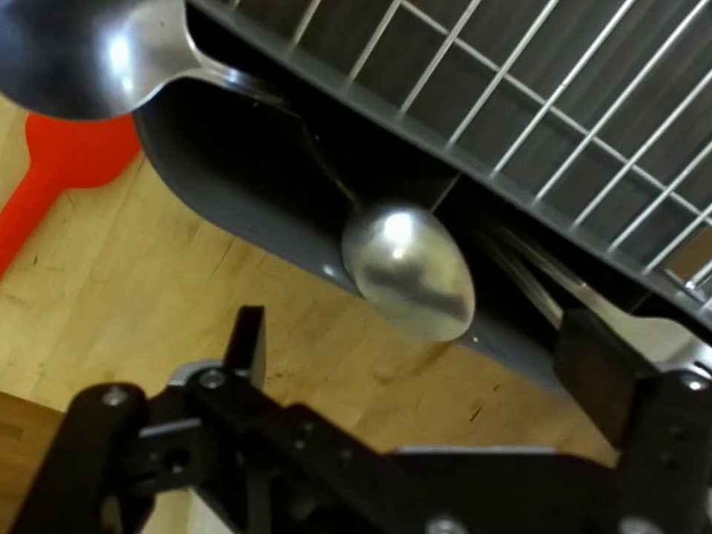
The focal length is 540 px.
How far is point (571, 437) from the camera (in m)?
0.46
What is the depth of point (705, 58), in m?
0.27
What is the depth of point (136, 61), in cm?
13.1
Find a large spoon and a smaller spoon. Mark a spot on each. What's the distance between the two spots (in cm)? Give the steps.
Large spoon: pixel (80, 58), depth ≈ 11.5 cm
Smaller spoon: pixel (410, 274), depth ≈ 16.8 cm
Offset in the image plane ≈ 9.2 cm
Depth offset = 16.8 − 11.5 = 5.3 cm
Total distance = √(offset in the image plane² + depth offset²) = √(9.2² + 5.3²) = 10.6 cm
